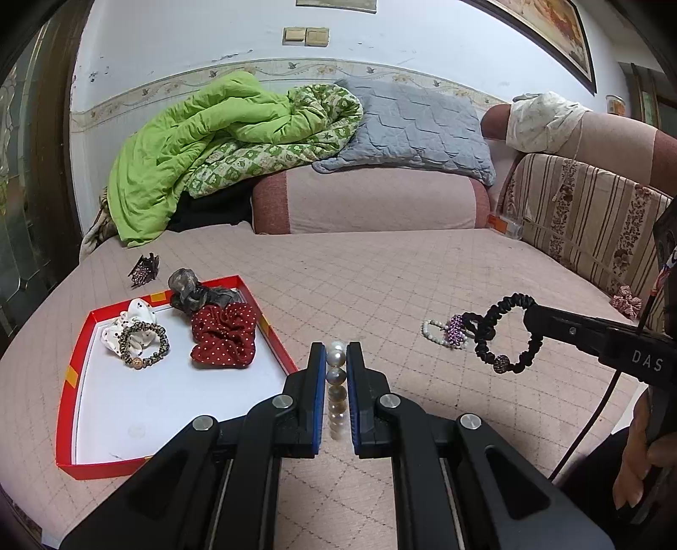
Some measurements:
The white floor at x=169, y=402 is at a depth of 7.8 in.
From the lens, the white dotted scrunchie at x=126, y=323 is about 9.0 in away.
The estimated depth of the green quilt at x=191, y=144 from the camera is 23.2 in.
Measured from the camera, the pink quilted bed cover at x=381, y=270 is 19.4 in away.
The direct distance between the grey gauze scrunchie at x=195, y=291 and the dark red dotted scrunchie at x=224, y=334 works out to 2.9 in.
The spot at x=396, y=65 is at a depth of 29.6 in.
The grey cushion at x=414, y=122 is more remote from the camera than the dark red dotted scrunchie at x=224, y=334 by 17.8 in.
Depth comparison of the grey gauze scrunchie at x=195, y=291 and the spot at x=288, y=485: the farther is the grey gauze scrunchie at x=195, y=291.
